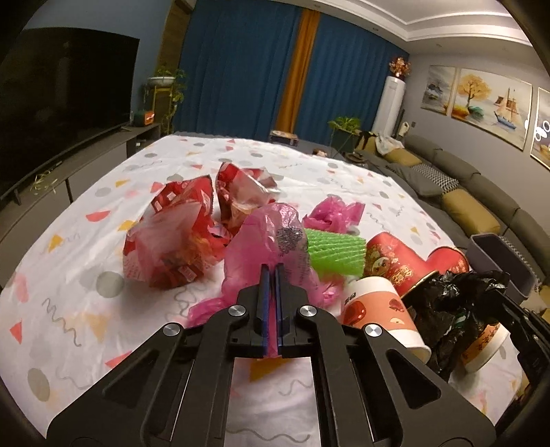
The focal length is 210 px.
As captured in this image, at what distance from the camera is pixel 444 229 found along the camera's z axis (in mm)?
1086

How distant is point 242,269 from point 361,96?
3.591 m

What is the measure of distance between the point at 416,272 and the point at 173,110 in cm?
244.6

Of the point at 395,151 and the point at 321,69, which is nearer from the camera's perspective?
the point at 395,151

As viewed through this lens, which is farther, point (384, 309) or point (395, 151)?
point (395, 151)

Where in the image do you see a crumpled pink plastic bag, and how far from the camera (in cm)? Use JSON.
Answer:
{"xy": [264, 234], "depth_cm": 11.8}

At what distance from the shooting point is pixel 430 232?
382 millimetres

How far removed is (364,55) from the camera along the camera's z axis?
2.319 metres

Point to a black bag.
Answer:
(453,303)

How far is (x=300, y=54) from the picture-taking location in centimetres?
237.4

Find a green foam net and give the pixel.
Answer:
(336,254)

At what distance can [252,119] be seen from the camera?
291.0cm

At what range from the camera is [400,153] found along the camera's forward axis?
2153 mm

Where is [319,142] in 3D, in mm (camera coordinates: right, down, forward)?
(760, -1239, 3170)

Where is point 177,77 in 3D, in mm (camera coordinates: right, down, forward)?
(-1074, -1593, 1776)

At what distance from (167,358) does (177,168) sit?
1.237 feet

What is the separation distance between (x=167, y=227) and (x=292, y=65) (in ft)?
10.758

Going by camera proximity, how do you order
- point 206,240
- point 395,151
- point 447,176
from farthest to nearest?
point 395,151 > point 447,176 > point 206,240

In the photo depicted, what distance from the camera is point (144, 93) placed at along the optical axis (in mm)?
1580

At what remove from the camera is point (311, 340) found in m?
0.067
